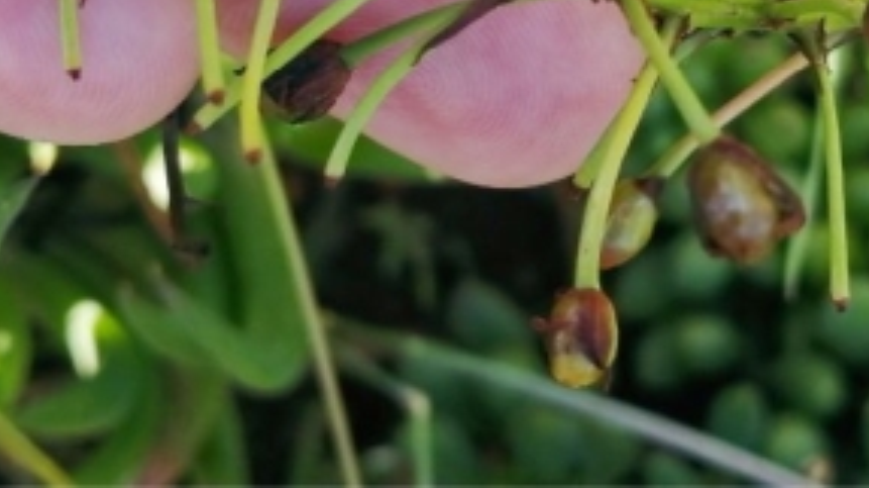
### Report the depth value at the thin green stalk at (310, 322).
24.9 cm

